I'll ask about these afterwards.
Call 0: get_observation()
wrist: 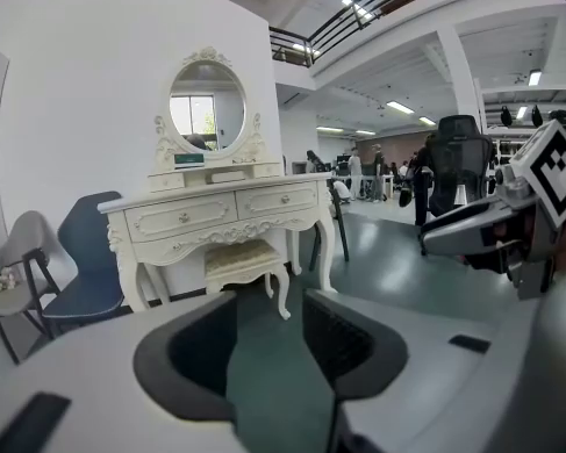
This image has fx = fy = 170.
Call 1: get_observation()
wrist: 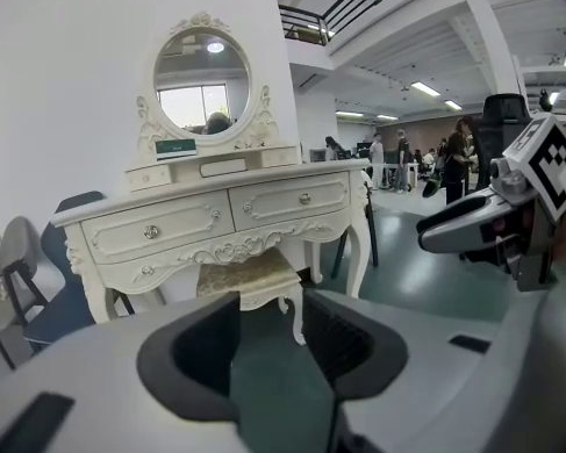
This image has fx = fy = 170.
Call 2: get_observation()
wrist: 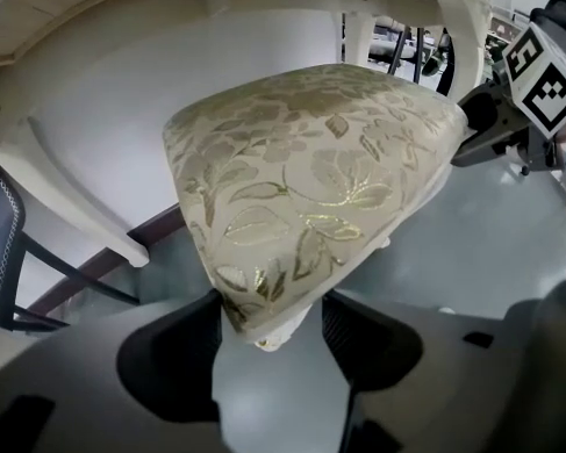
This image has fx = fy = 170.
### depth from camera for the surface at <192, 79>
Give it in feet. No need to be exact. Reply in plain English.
Depth: 1 foot.

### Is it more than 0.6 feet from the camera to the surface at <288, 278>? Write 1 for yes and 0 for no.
0

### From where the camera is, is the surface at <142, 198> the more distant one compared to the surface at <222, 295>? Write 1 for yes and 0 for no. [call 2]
1

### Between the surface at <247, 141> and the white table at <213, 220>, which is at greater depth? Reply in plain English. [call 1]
The surface at <247, 141>.

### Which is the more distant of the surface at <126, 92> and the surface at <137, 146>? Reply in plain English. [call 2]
Looks like the surface at <137, 146>.

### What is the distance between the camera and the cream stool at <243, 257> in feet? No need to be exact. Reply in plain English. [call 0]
Its depth is about 2 feet.

